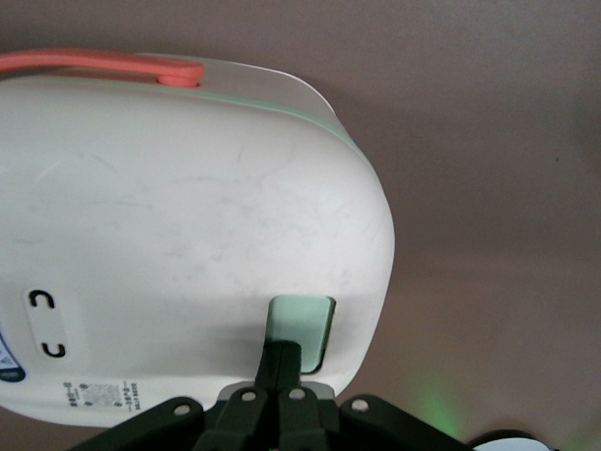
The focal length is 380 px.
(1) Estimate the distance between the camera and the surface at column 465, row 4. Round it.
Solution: 0.26 metres or so.
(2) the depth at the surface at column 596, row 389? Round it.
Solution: Roughly 0.48 metres from the viewpoint.
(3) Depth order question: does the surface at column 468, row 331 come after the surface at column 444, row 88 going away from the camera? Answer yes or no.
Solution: Yes
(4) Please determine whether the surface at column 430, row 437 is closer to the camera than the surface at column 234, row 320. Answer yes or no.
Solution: Yes
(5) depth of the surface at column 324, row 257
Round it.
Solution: Roughly 0.13 metres from the viewpoint.
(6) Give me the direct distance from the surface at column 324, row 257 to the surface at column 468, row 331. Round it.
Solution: approx 0.35 metres
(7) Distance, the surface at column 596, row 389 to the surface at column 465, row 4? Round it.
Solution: Close to 0.50 metres.
